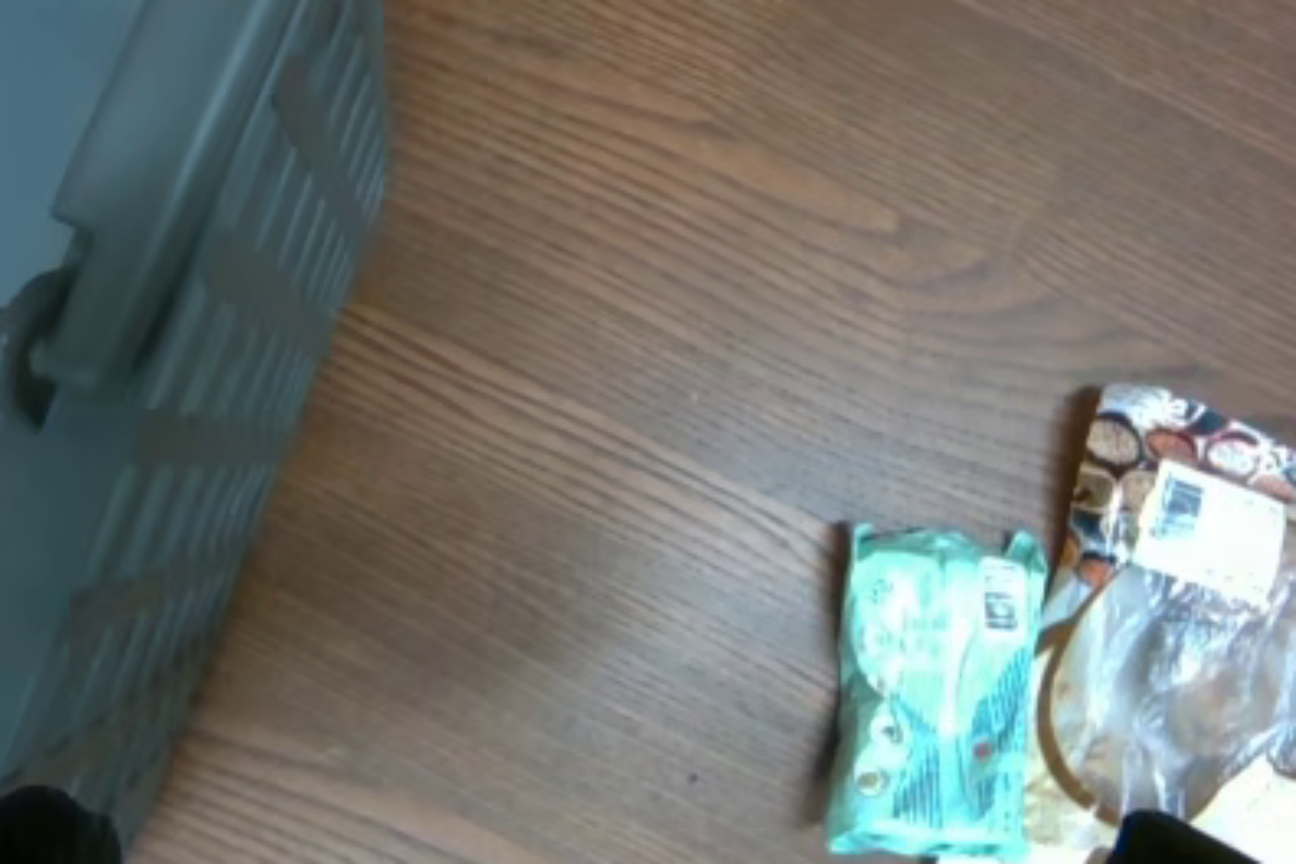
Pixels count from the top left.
1. What's the real length of the teal packet, longest dimension? Reply in plain English.
4.6 in.
2. Is the breadth of the teal packet smaller than 6.2 in? Yes or no?
yes
